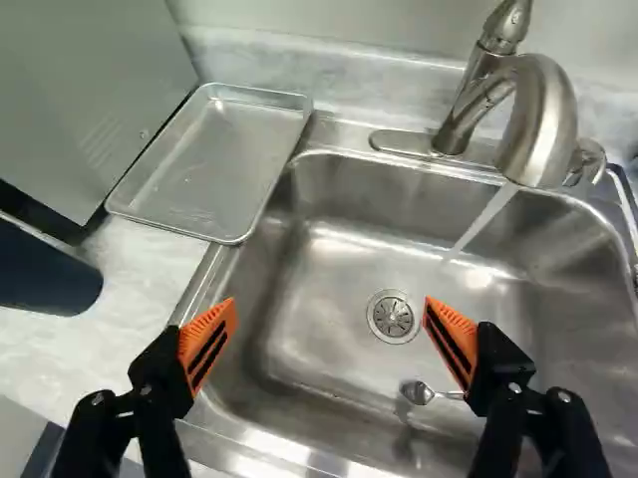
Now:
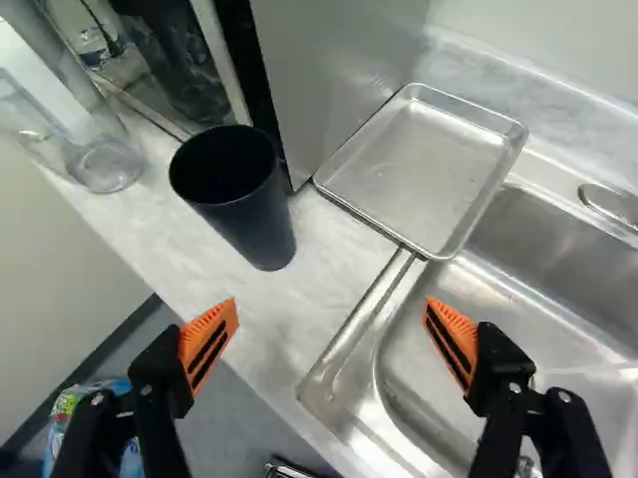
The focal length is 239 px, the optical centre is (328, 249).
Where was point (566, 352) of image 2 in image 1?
[429, 279]
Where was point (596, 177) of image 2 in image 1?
[385, 122]
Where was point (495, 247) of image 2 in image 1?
[341, 210]
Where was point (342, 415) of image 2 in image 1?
hidden
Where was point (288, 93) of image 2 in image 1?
out of view
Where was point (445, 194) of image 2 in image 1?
[249, 179]
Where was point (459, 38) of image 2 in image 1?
[223, 32]
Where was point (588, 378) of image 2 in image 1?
[453, 295]
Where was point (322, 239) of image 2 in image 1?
[130, 262]
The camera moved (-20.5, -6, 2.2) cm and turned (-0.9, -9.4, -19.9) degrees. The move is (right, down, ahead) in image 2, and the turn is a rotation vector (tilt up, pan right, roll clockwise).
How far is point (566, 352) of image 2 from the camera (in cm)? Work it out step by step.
In image 1: (429, 279)
Lens distortion: too large to triangulate
Depth by eye: about 46.0 cm
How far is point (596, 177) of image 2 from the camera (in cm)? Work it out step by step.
In image 1: (385, 122)
Lens distortion: too large to triangulate
Depth by eye: about 39.4 cm
